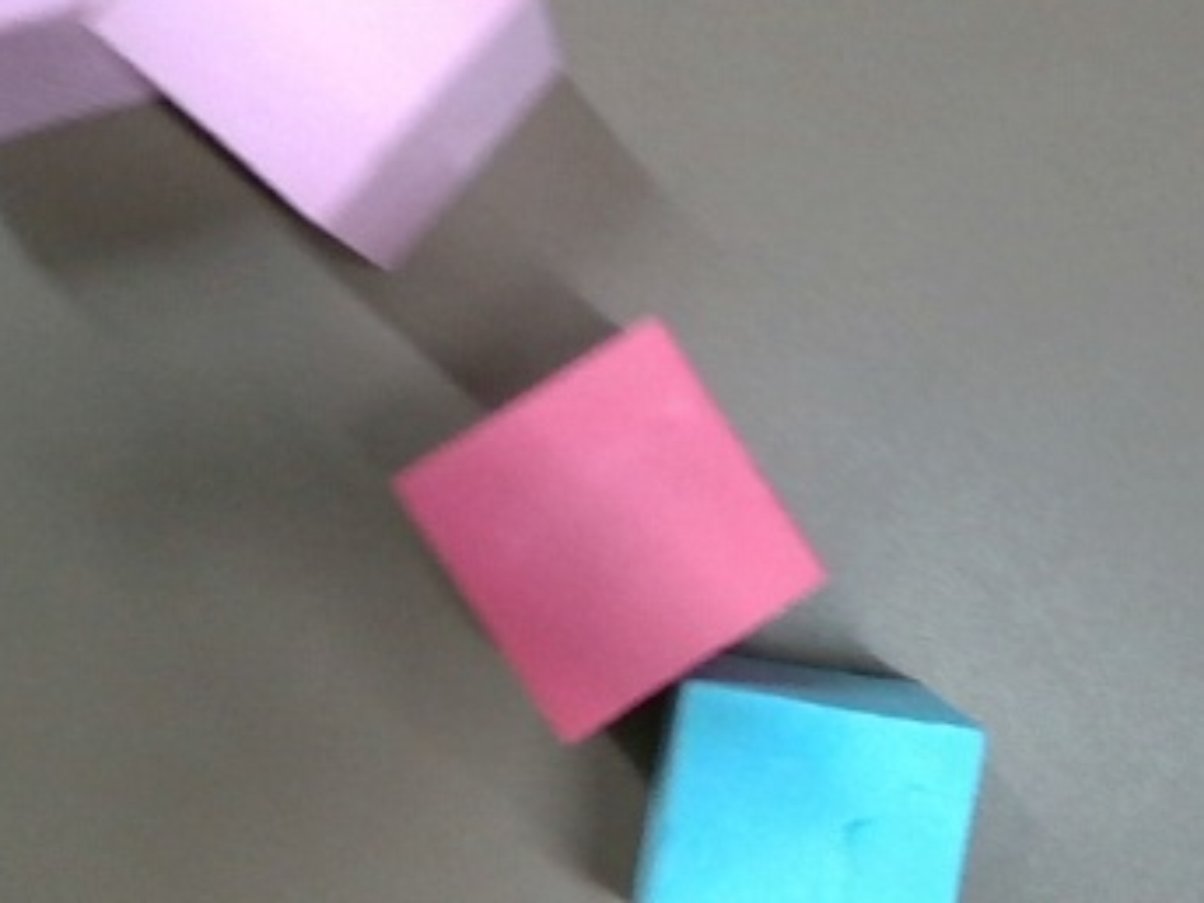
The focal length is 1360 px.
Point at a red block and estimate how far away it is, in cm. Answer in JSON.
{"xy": [607, 523], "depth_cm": 25.5}
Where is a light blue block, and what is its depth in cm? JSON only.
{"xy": [813, 859], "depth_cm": 25.7}
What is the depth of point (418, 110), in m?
0.259
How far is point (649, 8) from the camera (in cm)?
31.9
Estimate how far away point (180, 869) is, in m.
0.308
